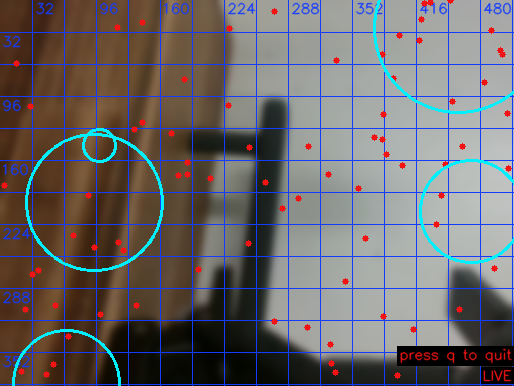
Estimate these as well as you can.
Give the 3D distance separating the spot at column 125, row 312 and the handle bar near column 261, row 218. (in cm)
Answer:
Between the spot at column 125, row 312 and the handle bar near column 261, row 218, the distance is 8.3 centimeters.
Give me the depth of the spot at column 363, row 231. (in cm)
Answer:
The distance from the camera to the spot at column 363, row 231 is 31.9 centimeters.
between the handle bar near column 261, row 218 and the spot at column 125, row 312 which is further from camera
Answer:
Comparing the spot at column 125, row 312 and the handle bar near column 261, row 218, the more distant object is the handle bar near column 261, row 218.
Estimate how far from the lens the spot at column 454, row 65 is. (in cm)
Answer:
The spot at column 454, row 65 lies at roughly 34.1 centimeters from the camera.
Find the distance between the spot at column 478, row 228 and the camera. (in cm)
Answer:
The spot at column 478, row 228 sits 30.9 centimeters from the camera.
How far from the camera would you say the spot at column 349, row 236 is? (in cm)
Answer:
The distance between the camera and the spot at column 349, row 236 comes out to 32.0 centimeters.
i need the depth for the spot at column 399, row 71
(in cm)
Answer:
The range from the camera to the spot at column 399, row 71 is 34.6 centimeters.
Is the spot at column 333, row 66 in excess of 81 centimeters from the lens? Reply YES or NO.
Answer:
NO
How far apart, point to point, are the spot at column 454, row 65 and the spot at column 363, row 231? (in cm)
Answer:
Measured point to point, the spot at column 454, row 65 and the spot at column 363, row 231 are 13.5 centimeters apart.
